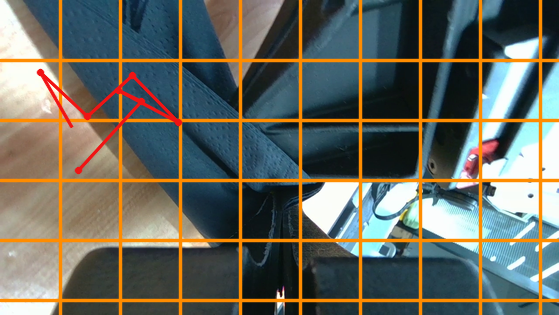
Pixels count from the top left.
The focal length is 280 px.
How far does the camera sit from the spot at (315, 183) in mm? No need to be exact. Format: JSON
{"value_mm": 111}
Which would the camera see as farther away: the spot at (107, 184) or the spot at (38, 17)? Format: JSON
{"value": "spot at (107, 184)"}
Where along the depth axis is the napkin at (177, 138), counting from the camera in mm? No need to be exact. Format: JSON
{"value_mm": 89}
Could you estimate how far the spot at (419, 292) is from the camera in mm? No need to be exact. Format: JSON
{"value_mm": 30}
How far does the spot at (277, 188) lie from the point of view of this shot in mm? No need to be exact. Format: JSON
{"value_mm": 112}
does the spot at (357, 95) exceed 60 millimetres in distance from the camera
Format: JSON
{"value": true}
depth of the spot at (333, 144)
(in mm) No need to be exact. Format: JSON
{"value_mm": 104}
